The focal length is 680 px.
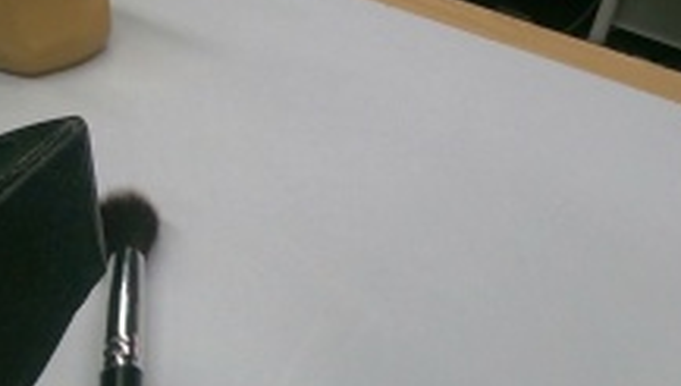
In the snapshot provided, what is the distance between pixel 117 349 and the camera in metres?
0.209

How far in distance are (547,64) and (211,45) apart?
0.668 ft

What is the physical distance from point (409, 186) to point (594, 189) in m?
0.089

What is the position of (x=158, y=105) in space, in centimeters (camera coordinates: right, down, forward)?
(-8.8, -4.3, 33.5)

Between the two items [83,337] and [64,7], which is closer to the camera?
[83,337]

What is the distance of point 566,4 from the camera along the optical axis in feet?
5.514

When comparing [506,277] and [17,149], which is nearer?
[17,149]

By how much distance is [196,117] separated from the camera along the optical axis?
331 millimetres

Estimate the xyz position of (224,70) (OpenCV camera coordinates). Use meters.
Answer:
(-0.062, -0.066, 0.367)

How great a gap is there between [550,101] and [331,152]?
0.139 m

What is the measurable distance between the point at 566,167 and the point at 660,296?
8.4 cm

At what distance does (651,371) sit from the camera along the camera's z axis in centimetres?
23.6

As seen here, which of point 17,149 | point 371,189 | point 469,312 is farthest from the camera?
point 371,189

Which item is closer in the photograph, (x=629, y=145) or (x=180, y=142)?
(x=180, y=142)

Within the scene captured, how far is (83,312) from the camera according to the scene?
0.767 ft

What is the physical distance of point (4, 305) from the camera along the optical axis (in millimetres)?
72

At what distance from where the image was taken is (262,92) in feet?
1.161

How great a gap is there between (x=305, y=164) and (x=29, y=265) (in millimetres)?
236

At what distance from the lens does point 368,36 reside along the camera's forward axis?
1.380 ft

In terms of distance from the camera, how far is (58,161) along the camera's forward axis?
8.0 cm

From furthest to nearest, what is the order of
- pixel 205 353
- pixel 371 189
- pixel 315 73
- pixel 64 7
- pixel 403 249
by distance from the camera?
pixel 315 73 > pixel 64 7 > pixel 371 189 > pixel 403 249 > pixel 205 353

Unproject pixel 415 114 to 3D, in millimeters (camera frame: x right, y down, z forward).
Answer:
(39, -41, 352)

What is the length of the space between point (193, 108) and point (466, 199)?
140mm
